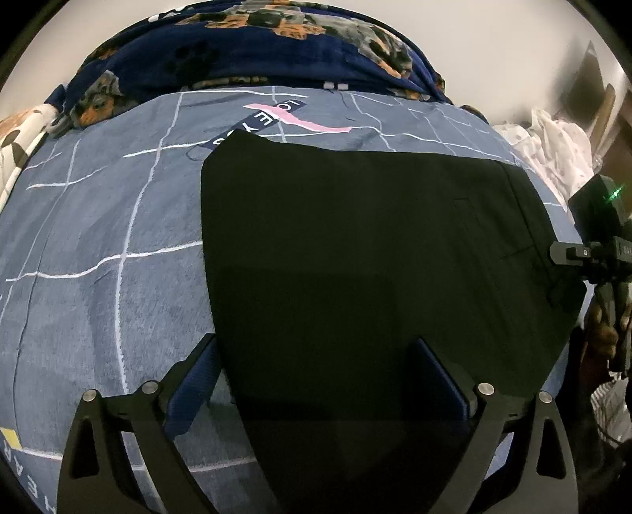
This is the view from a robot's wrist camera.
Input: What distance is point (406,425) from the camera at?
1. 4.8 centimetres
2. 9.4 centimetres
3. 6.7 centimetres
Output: 2
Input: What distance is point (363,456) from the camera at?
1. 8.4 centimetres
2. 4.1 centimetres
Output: 1
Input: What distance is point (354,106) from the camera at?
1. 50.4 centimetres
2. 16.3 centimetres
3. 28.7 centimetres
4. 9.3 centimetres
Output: 3
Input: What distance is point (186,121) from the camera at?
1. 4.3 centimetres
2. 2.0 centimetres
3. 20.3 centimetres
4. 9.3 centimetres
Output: 3
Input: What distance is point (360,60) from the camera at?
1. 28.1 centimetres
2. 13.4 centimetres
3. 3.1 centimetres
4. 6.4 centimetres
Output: 1
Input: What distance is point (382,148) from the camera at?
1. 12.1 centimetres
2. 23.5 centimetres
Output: 2
